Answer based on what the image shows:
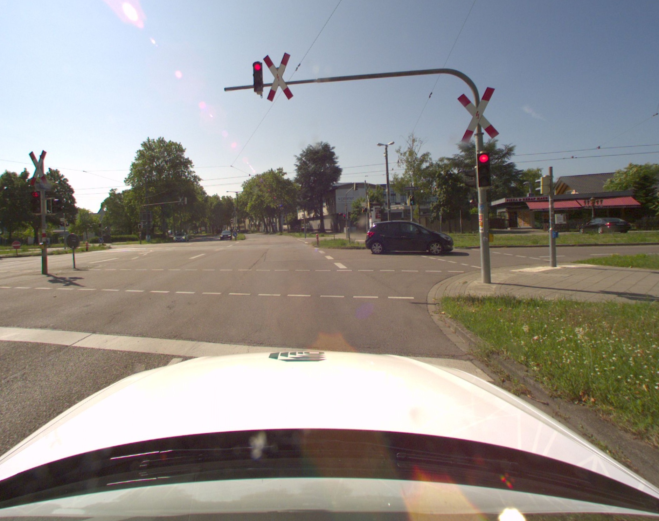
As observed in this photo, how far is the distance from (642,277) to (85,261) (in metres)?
22.4

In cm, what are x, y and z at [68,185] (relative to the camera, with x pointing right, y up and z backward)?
(-4573, 1272, -5391)

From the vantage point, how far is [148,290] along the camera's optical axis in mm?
7945

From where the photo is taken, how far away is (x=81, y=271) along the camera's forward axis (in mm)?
11992

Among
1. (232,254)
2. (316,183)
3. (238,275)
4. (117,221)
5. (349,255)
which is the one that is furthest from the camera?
(117,221)

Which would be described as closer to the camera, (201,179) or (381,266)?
(381,266)

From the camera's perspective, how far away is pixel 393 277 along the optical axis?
384 inches

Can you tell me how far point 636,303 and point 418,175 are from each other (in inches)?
1774

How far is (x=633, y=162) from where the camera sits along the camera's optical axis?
41168 mm

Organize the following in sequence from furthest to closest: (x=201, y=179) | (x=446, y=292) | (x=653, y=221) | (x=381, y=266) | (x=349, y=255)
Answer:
(x=201, y=179), (x=653, y=221), (x=349, y=255), (x=381, y=266), (x=446, y=292)

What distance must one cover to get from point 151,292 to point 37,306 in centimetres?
219

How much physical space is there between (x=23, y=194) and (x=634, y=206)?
263ft

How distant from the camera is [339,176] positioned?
2551 inches

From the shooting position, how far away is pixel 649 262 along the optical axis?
11.7 meters

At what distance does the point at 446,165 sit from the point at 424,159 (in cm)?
297

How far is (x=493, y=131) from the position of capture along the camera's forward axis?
27.5 feet

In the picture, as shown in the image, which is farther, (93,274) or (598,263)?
(598,263)

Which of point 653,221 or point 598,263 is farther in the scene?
point 653,221

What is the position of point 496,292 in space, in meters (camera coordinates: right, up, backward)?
(3.46, -0.62, -7.66)

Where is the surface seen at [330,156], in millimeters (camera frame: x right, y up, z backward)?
(119, 19848, -64456)

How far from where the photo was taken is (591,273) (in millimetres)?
10340

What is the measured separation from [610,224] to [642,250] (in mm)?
19833

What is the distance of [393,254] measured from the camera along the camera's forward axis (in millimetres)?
16621
